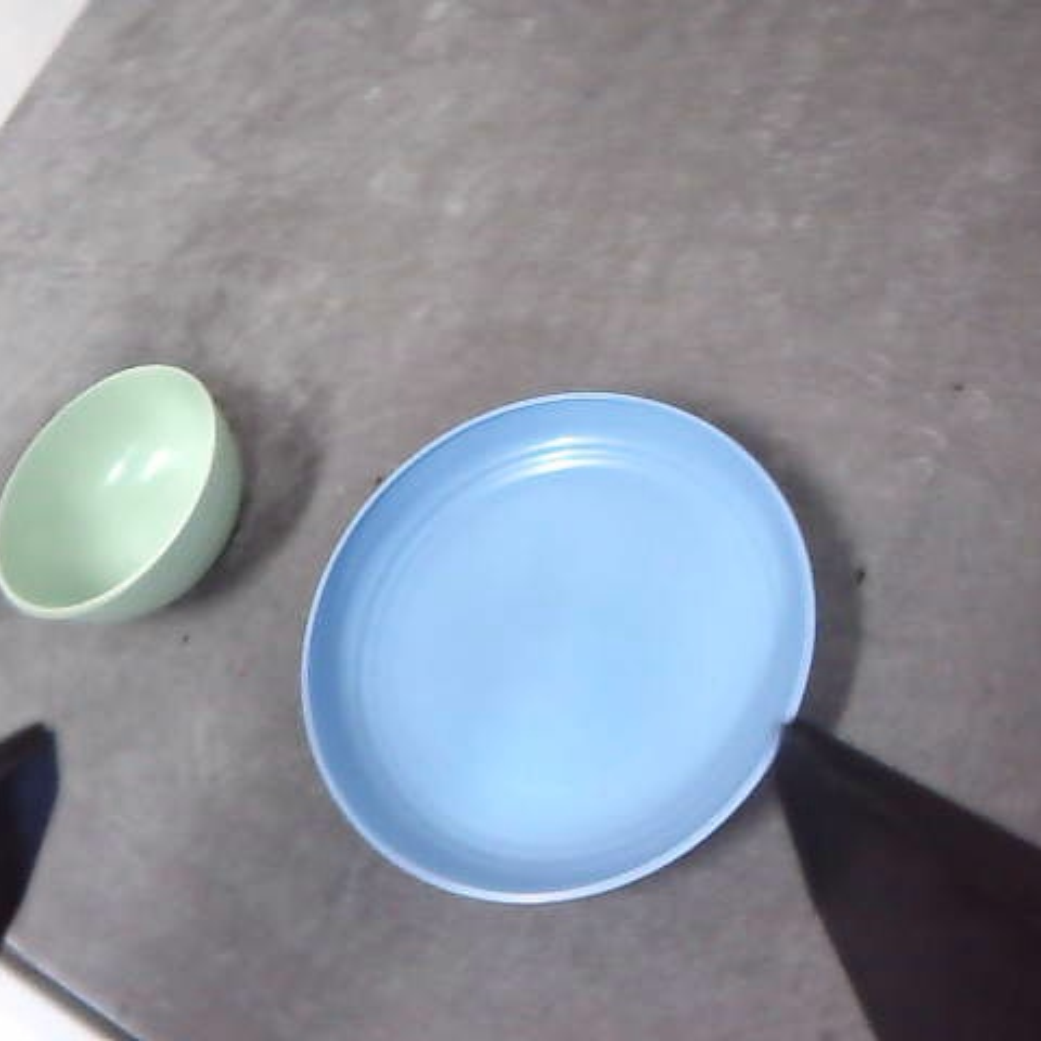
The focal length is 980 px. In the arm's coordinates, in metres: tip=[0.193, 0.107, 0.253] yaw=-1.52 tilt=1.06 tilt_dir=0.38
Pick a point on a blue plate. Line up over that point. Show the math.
Blue plate: at (556, 643)
Spot straight below the gripper: (799, 1012)
Error right in the image ≈ -0.061 m
Error up in the image ≈ 0.129 m
Image right, in the arm's axes = (cos(yaw), sin(yaw)) = (cos(-1.52), sin(-1.52)) = (0.051, -0.999)
Image up, in the arm's axes = (-sin(yaw), cos(yaw)) = (0.999, 0.051)
Move = error right × image right + error up × image up = -0.061 × (0.051, -0.999) + 0.129 × (0.999, 0.051) = (0.126, 0.068) m
Goal = tip + move = (0.193, 0.107) + (0.126, 0.068) = (0.319, 0.175) m
Distance to move = √(0.126² + 0.068²) = 0.143 m
Lined up to begin with (within 0.02 m)? 0.143 ≥ 0.02, so no
